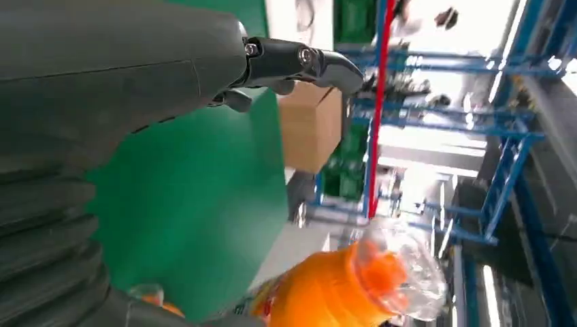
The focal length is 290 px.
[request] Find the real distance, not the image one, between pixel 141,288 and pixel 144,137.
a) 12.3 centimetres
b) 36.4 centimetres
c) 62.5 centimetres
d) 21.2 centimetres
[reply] d
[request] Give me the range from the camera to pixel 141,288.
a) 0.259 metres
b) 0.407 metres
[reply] b
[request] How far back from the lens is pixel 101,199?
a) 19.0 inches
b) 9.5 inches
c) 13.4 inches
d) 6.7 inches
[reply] c
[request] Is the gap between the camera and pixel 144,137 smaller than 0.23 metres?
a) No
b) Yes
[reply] a
